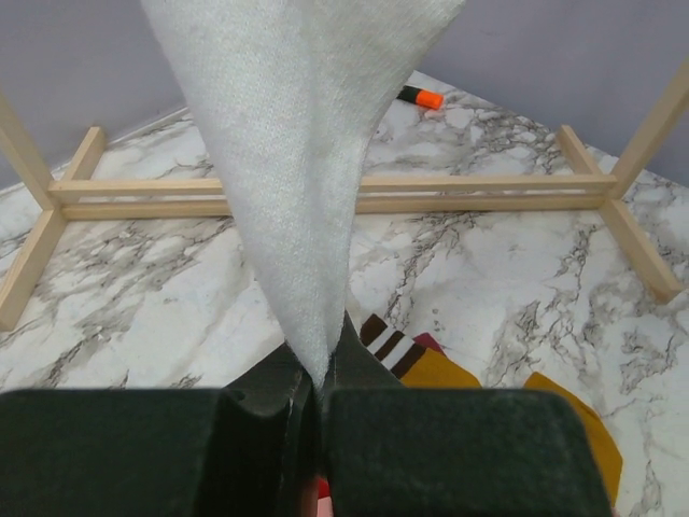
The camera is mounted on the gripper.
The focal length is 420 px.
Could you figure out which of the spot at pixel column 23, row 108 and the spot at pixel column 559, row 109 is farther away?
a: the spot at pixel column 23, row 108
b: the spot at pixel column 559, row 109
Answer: b
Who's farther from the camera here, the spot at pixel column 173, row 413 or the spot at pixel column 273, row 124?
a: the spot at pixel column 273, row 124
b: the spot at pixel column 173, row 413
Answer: a
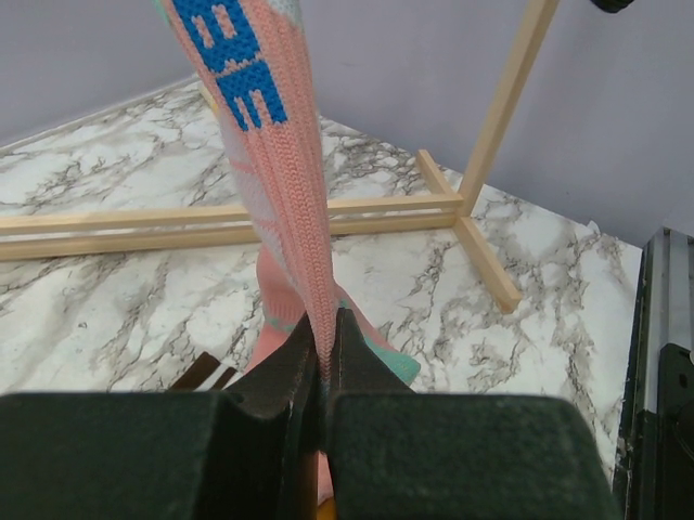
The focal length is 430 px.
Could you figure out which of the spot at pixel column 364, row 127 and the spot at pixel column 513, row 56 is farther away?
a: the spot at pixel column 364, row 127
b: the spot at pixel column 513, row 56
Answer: a
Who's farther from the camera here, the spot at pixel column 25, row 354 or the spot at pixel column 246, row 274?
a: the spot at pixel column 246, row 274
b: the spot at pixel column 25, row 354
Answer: a
